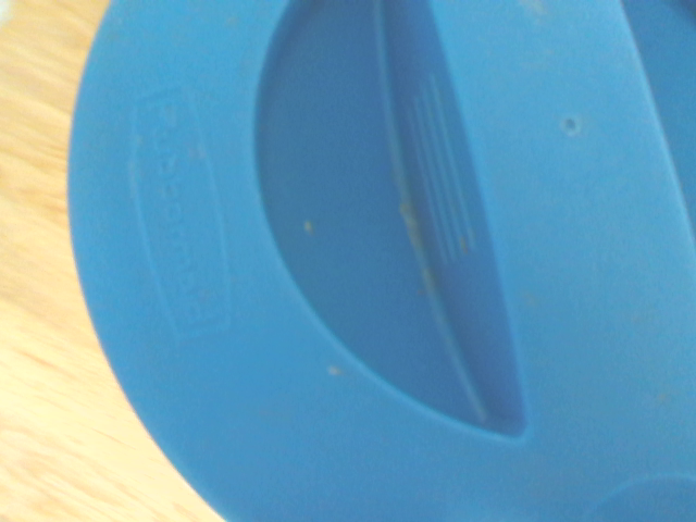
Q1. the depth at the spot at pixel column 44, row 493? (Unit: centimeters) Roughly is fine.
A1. 38 centimeters

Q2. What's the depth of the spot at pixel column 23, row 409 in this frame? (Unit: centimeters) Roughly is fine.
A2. 38 centimeters

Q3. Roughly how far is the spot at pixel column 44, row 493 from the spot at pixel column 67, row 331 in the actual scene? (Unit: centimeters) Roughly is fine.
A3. 9 centimeters

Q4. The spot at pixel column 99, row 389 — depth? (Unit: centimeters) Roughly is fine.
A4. 39 centimeters

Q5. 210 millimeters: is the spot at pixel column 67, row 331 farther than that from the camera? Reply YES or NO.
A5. YES

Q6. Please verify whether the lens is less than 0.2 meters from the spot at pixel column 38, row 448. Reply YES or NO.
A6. NO

